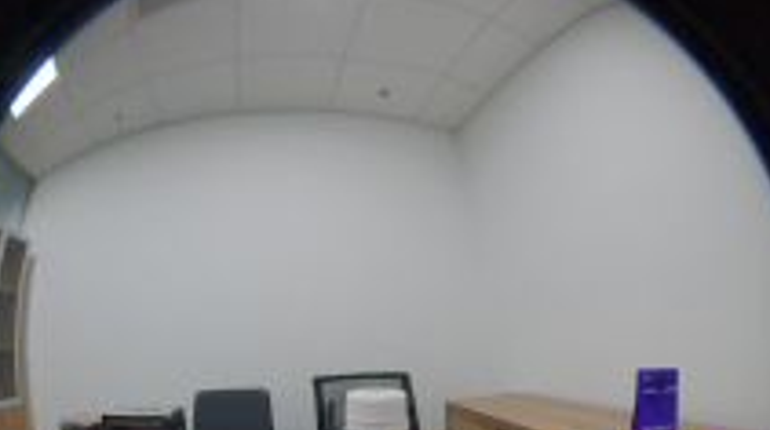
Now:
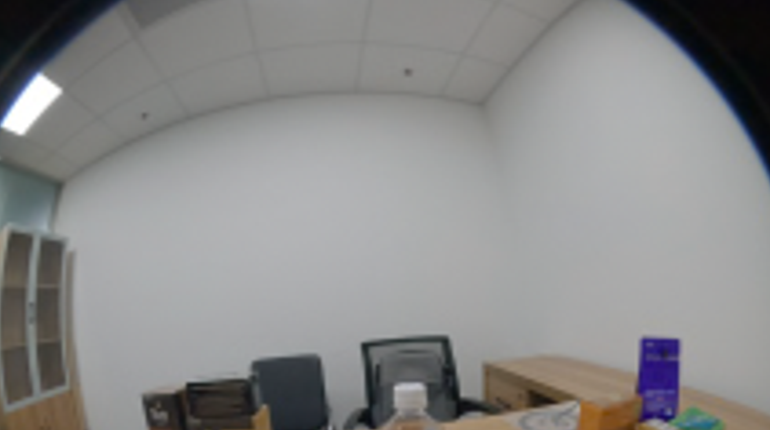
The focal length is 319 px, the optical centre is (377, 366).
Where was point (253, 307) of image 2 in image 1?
[201, 334]
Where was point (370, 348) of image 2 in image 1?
[322, 383]
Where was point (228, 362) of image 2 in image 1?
[174, 390]
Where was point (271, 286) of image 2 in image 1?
[221, 311]
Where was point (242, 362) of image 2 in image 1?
[188, 392]
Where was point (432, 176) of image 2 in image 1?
[398, 204]
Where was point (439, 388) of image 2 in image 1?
hidden
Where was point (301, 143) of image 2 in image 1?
[266, 161]
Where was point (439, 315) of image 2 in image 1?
[398, 350]
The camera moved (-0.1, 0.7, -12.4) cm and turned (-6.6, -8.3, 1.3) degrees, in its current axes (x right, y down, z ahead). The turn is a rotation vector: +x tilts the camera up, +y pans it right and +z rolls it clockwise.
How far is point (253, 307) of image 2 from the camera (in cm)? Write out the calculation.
Match in image 1: (201, 334)
Lens distortion: too large to triangulate
Estimated depth ≈ 164.8 cm
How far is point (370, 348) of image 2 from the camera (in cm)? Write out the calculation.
Match in image 1: (322, 383)
Lens distortion: small
With the camera's turn undone = (322, 383) rotated by (6.6, 8.3, -1.3) degrees = (369, 347)
Parallax in x = 369 - 370 = -1 px, too small to triangulate
Estimated depth ≈ 143.4 cm
